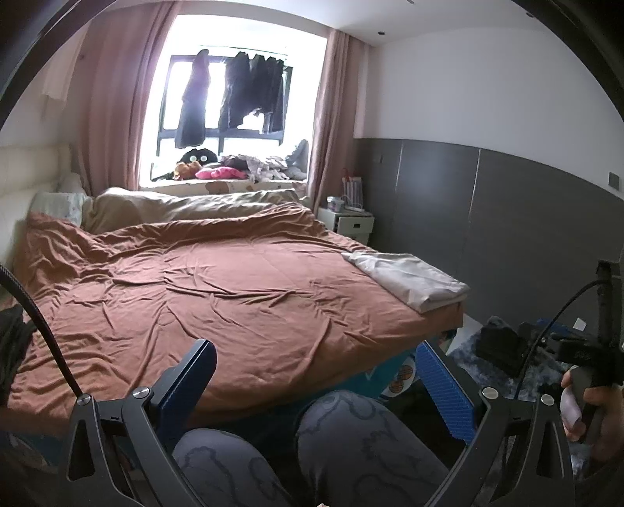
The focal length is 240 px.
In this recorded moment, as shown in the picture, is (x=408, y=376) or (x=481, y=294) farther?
(x=481, y=294)

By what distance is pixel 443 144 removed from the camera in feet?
4.67

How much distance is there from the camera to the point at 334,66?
5.343ft

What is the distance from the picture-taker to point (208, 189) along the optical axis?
1.74 meters

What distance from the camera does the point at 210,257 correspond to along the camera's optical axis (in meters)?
0.86

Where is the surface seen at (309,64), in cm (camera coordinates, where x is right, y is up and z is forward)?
(-4.0, 234.3, 197.3)

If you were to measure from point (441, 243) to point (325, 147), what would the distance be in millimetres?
1298

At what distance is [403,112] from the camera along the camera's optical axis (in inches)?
65.32

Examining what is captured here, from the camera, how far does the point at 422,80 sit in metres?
1.40

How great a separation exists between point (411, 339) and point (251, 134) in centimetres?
277.5

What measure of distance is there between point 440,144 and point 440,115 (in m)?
0.26

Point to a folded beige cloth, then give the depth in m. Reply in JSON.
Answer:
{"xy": [413, 279], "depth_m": 0.733}

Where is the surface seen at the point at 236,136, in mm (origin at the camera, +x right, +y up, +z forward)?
(-884, 1554, 2362)

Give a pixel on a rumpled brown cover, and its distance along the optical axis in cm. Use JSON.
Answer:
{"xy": [218, 288], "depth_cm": 66.3}

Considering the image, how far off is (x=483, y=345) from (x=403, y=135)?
1.73 meters

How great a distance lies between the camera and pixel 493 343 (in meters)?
1.00

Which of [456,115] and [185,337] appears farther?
[456,115]

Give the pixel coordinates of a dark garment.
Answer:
(12,343)

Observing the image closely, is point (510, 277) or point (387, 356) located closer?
point (387, 356)

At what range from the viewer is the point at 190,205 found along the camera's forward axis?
1244 mm
